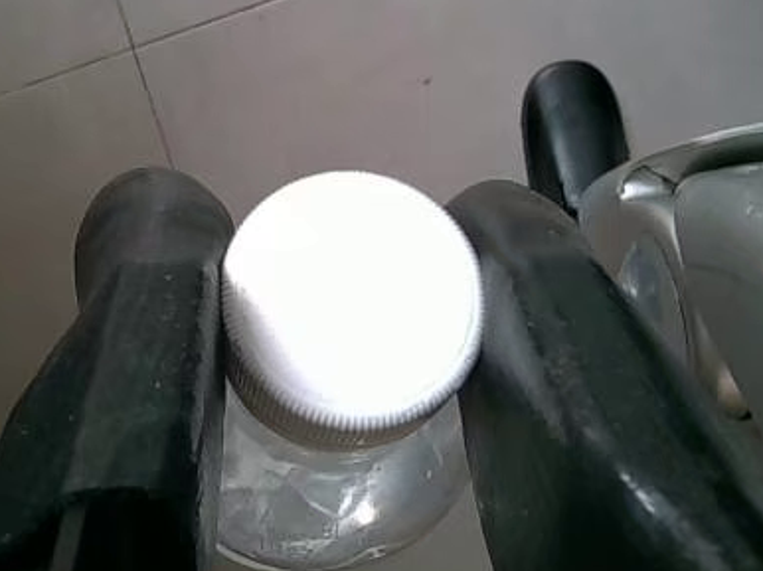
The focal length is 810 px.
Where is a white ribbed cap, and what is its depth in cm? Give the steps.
Pixel: (350, 279)
Endpoints: (352, 172), (352, 445)
Size in the image = 445 - 172 = 273 px
Actual size ≈ 2.9 cm
Distance from the camera = focal length × actual size / size in the image = 810 × 2.9 / 273 = 8.6 cm
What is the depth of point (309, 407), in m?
0.076
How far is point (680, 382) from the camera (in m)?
0.062
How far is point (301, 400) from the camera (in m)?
0.076
